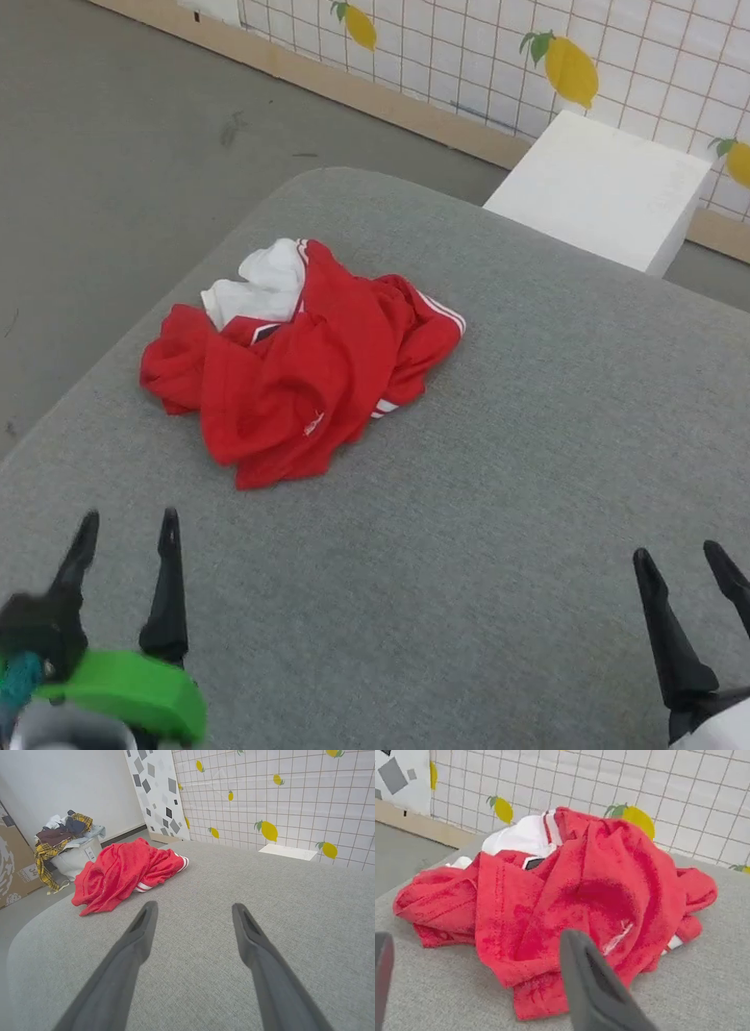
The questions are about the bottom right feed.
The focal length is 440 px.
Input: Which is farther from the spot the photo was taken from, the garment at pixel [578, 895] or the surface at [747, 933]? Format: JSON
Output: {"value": "surface at [747, 933]"}
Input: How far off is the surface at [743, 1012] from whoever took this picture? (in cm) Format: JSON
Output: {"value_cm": 30.6}
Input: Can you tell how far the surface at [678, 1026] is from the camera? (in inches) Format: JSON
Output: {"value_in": 11.2}
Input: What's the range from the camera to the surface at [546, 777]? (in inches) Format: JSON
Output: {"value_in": 43.5}
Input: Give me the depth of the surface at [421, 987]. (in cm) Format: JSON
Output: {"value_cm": 27.5}
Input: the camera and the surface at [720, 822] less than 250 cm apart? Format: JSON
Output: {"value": true}
